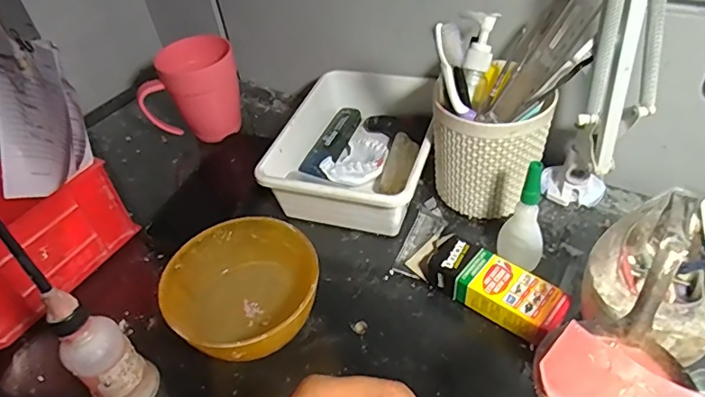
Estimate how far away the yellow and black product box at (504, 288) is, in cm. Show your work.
Edges: (428, 252), (559, 325)
Real span ≈ 11.7 cm
Apparent span = √((559 − 428)² + (325 − 252)²) = 150 px
Focal length ≈ 510 px
Distance from the camera = focal length × real span ÷ apparent span = 510 × 11.7 ÷ 150 = 39.8 cm
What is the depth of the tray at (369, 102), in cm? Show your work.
Edges: (257, 163), (425, 163)
Real span ≈ 16.8 cm
Apparent span = 425 − 257 = 168 px
Distance from the camera = focal length × real span ÷ apparent span = 510 × 16.8 ÷ 168 = 51.0 cm
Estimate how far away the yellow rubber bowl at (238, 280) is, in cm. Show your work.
Edges: (158, 286), (317, 286)
Real span ≈ 11.9 cm
Apparent span = 317 − 158 = 159 px
Distance from the camera = focal length × real span ÷ apparent span = 510 × 11.9 ÷ 159 = 38.2 cm
